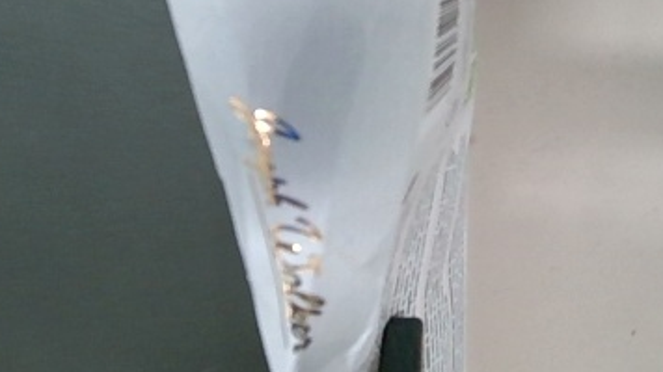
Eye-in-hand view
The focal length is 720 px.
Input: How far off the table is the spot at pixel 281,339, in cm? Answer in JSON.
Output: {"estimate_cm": 17.3}
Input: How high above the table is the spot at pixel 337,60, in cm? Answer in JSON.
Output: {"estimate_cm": 17.0}
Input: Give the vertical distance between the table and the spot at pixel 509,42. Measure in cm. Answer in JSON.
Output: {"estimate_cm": 0.0}
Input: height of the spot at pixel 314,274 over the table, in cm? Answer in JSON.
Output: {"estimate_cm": 17.2}
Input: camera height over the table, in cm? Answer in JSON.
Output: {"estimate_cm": 26.5}
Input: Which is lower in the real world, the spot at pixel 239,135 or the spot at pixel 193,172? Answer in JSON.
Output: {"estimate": "spot at pixel 193,172"}
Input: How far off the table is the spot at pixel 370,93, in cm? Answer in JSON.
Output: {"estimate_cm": 16.8}
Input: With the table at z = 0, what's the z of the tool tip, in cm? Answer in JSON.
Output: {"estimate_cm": 11.4}
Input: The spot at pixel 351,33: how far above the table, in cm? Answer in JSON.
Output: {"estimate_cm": 16.9}
